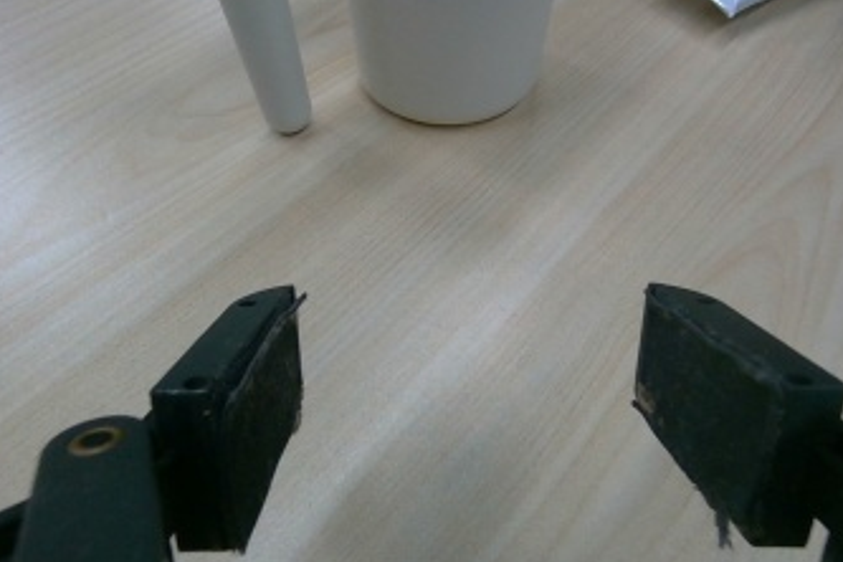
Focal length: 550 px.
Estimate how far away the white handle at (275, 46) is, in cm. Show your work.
True size ≈ 1.7 cm
Endpoints: (244, 59), (293, 40)
Size in pixels = √((293 - 244)² + (59 - 40)²) = 53 px
Depth = focal length × true size / size in pixels = 550 × 1.7 / 53 = 17.6 cm
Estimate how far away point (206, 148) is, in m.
0.200
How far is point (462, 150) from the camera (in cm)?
19.6
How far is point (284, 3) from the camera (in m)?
0.165
